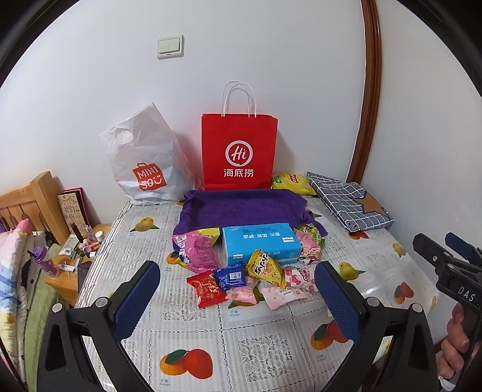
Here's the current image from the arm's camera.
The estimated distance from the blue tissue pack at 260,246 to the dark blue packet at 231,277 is 8.5 cm.
